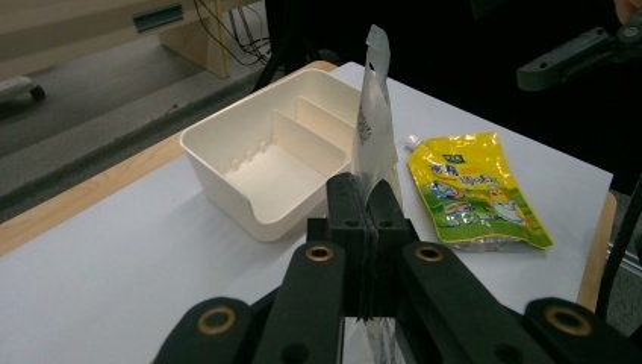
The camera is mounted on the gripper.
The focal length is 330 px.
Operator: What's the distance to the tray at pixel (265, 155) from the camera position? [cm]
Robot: 47.2 centimetres
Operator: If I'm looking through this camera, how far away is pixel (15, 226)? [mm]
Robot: 396 millimetres
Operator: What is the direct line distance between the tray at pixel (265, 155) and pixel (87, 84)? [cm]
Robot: 161.2 centimetres
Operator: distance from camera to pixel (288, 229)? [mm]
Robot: 382 millimetres
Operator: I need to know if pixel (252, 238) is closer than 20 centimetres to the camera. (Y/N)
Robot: N
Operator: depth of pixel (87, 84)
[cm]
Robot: 159.7 centimetres
